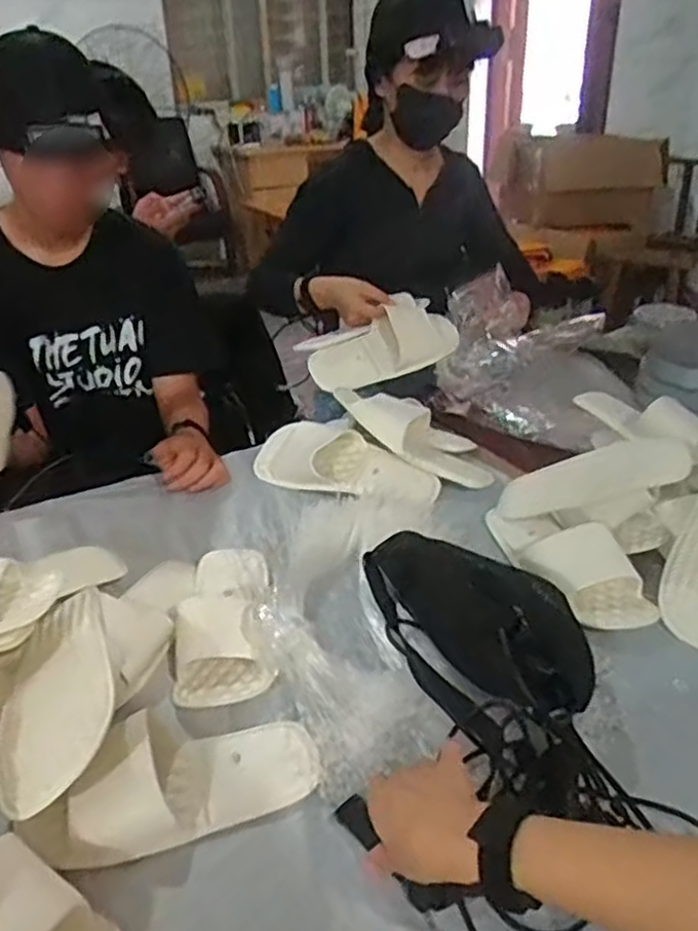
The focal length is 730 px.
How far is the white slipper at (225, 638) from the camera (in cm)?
75.1
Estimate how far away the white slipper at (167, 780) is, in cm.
58.1
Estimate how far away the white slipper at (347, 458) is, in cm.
103.8
